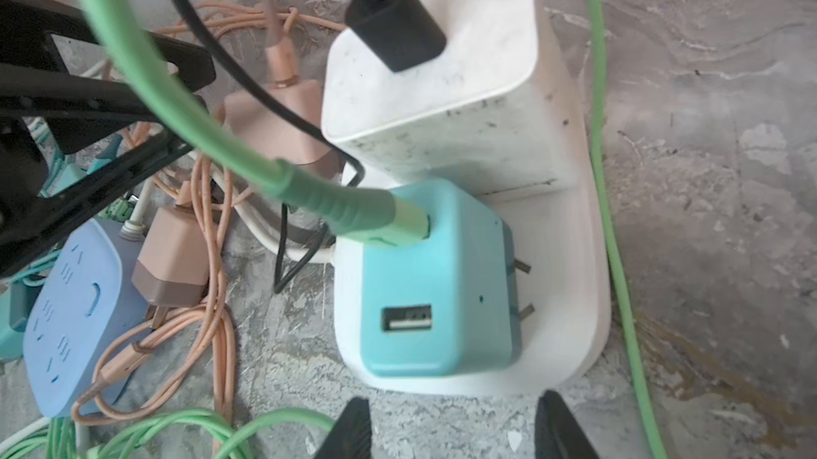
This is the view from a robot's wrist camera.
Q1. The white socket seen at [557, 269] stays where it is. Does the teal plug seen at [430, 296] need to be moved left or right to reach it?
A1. Right.

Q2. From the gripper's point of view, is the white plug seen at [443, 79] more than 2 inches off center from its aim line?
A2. Yes.

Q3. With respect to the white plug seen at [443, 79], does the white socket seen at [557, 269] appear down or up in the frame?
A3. Down.

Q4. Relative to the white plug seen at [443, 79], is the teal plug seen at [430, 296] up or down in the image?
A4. Down.

